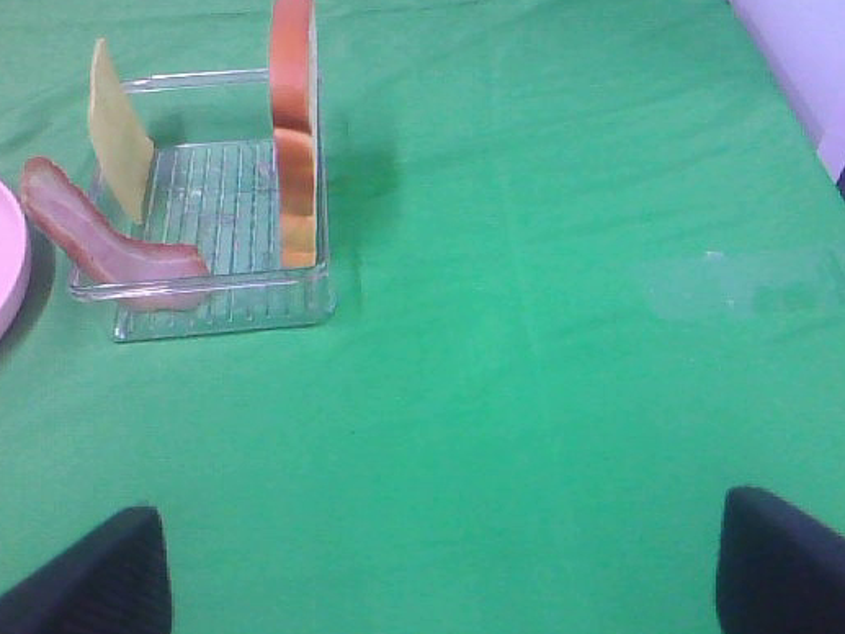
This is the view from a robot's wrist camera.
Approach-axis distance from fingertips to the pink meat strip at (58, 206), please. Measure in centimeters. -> 31
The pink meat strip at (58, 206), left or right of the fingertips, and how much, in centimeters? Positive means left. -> 18
